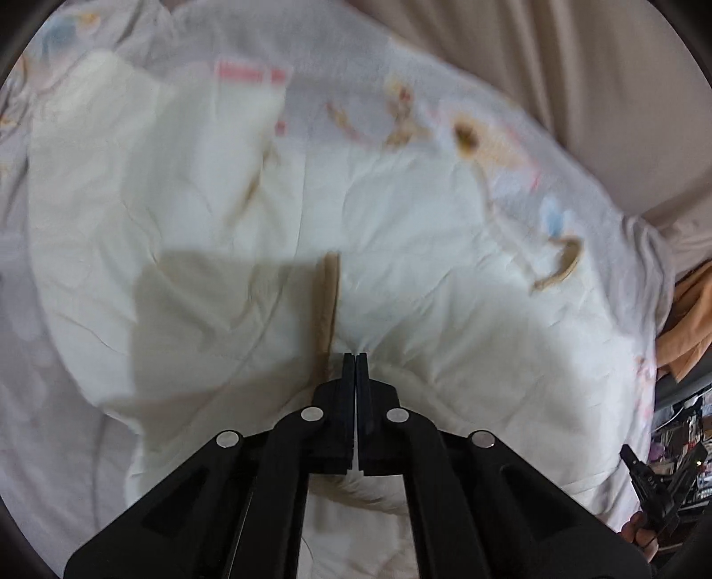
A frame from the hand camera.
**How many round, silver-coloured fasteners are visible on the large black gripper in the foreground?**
Four fasteners

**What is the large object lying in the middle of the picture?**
It is a white or cream quilted garment that resembles a jacket.

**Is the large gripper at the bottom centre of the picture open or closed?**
Closed

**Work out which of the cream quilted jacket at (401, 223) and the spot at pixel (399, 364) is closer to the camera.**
spot at pixel (399, 364)

